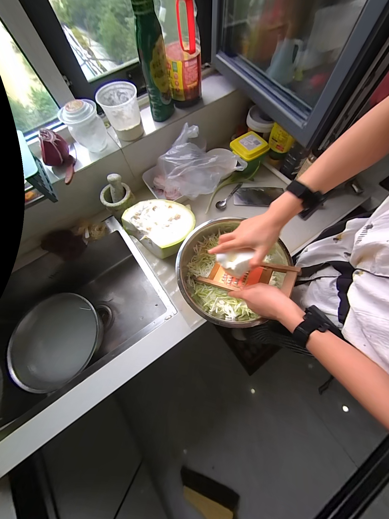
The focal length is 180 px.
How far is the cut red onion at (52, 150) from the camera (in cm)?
51.9
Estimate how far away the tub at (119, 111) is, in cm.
54.8
